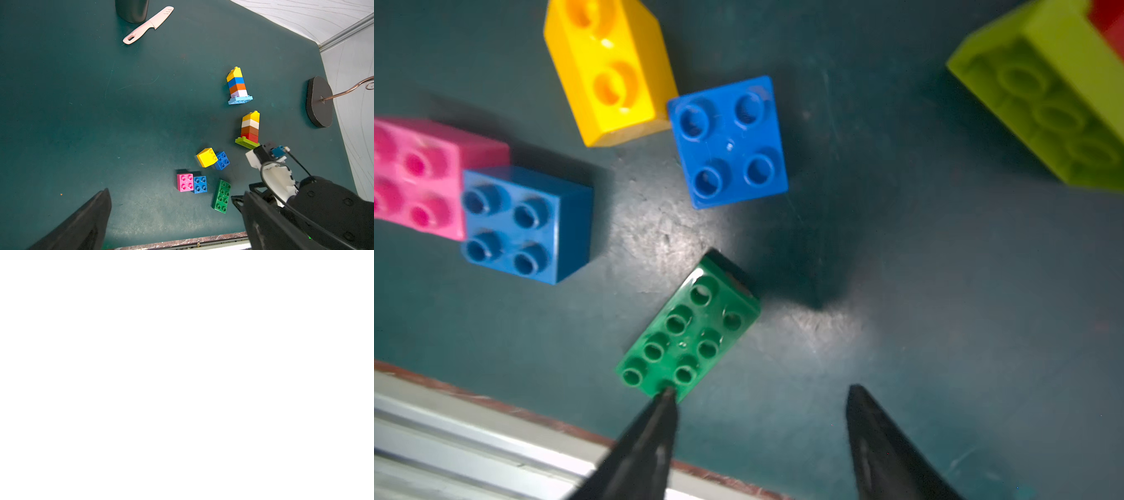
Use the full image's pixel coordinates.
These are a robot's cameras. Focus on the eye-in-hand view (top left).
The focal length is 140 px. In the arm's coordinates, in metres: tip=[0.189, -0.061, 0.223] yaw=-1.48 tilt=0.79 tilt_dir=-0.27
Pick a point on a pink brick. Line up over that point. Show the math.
Pink brick: pixel (184, 183)
Going straight down, the gripper lands at: (143, 174)
Offset right in the image ≈ 0.087 m
Offset up in the image ≈ -0.017 m
Image right, in the arm's axes = (cos(yaw), sin(yaw)) = (cos(-1.48), sin(-1.48)) = (0.091, -0.996)
Image up, in the arm's axes = (-sin(yaw), cos(yaw)) = (0.996, 0.091)
Move = offset right × image right + offset up × image up = 0.087 × (0.091, -0.996) + (-0.017) × (0.996, 0.091) = (-0.009, -0.088) m
Target = tip + move = (0.189, -0.061) + (-0.009, -0.088) = (0.180, -0.149) m
Length of the move = √((-0.009)² + (-0.088)²) = 0.088 m
Lined up before moving (within 0.02 m)? 0.088 ≥ 0.02, so no
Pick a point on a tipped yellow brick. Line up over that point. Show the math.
Tipped yellow brick: pixel (206, 157)
Going straight down, the gripper lands at: (143, 174)
Offset right in the image ≈ 0.135 m
Offset up in the image ≈ 0.032 m
Image right, in the arm's axes = (cos(yaw), sin(yaw)) = (cos(-1.48), sin(-1.48)) = (0.091, -0.996)
Image up, in the arm's axes = (-sin(yaw), cos(yaw)) = (0.996, 0.091)
Move = offset right × image right + offset up × image up = 0.135 × (0.091, -0.996) + 0.032 × (0.996, 0.091) = (0.044, -0.132) m
Target = tip + move = (0.189, -0.061) + (0.044, -0.132) = (0.233, -0.193) m
Length of the move = √(0.044² + (-0.132)²) = 0.139 m
Lined up before moving (within 0.02 m)? 0.139 ≥ 0.02, so no
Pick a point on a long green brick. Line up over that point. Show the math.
Long green brick: pixel (222, 196)
Going straight down, the gripper lands at: (143, 174)
Offset right in the image ≈ 0.183 m
Offset up in the image ≈ -0.051 m
Image right, in the arm's axes = (cos(yaw), sin(yaw)) = (cos(-1.48), sin(-1.48)) = (0.091, -0.996)
Image up, in the arm's axes = (-sin(yaw), cos(yaw)) = (0.996, 0.091)
Move = offset right × image right + offset up × image up = 0.183 × (0.091, -0.996) + (-0.051) × (0.996, 0.091) = (-0.034, -0.187) m
Target = tip + move = (0.189, -0.061) + (-0.034, -0.187) = (0.155, -0.248) m
Length of the move = √((-0.034)² + (-0.187)²) = 0.190 m
Lined up before moving (within 0.02 m)? 0.190 ≥ 0.02, so no
